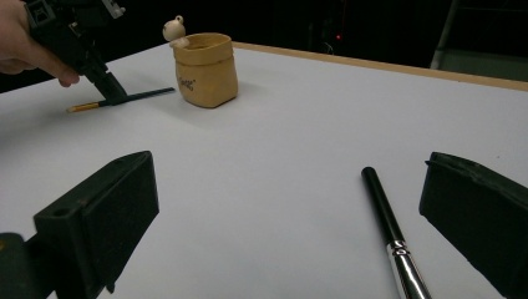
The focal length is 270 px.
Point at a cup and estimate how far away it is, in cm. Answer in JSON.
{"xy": [206, 71], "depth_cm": 32.4}
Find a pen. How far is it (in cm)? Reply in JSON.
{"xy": [410, 282], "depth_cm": 14.2}
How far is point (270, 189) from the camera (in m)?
0.223
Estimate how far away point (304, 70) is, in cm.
44.2
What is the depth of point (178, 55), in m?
0.326
